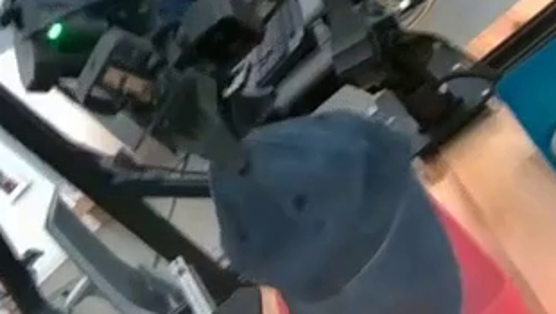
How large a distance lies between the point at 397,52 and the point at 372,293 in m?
0.383

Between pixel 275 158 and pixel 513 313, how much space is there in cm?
19.1

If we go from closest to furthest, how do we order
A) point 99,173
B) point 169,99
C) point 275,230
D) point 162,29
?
point 275,230 → point 169,99 → point 162,29 → point 99,173

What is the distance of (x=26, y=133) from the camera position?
0.681 meters

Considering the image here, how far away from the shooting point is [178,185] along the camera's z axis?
2.380 ft

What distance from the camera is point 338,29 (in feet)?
2.183

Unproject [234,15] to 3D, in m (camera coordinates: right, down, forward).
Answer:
(-0.033, -0.103, 0.439)

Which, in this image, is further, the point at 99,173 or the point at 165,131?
the point at 99,173

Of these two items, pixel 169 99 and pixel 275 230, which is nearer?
pixel 275 230

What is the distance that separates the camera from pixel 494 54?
0.731 m

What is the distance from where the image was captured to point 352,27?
2.130 feet

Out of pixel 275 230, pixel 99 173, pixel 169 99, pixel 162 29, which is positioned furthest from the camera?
pixel 99 173

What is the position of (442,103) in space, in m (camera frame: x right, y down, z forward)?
(0.192, -0.062, 0.693)

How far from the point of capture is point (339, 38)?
2.176ft

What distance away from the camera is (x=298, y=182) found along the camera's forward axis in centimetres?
36.7

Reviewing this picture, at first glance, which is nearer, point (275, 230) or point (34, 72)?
point (275, 230)

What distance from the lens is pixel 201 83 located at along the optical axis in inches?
16.57

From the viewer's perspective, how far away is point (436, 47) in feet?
2.387

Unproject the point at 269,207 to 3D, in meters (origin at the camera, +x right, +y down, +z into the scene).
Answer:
(-0.005, 0.033, 0.375)

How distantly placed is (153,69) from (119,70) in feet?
0.081

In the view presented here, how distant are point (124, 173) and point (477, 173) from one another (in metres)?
0.415

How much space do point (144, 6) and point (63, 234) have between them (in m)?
1.508

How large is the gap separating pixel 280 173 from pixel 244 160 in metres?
0.029
